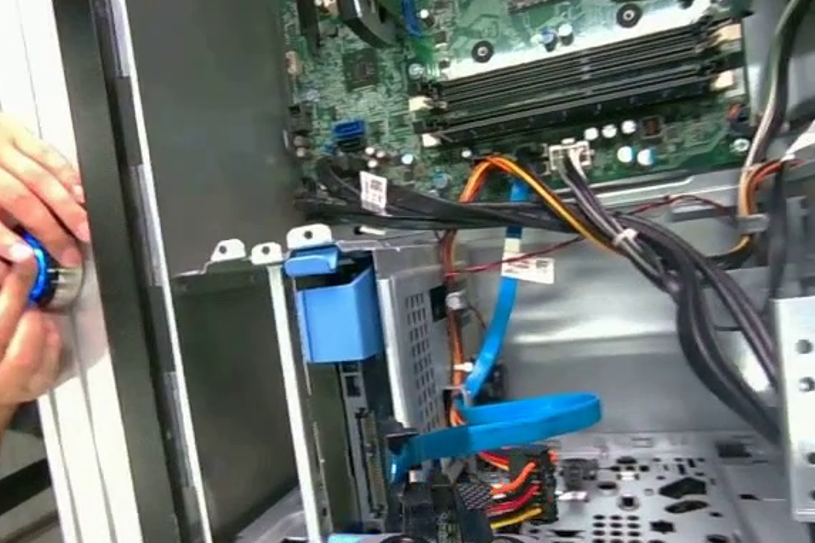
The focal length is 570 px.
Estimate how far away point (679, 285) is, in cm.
22.4
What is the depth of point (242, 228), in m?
0.28
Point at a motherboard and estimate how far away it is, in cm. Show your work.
Location: (434, 57)
Edge pixels: (288, 71), (744, 71)
Size in the image = 744 - 288 = 456 px
Real size ≈ 24.5 cm
Depth = focal length * real size / size in the image = 570 * 24.5 / 456 = 30.6 cm
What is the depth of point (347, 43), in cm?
33.1
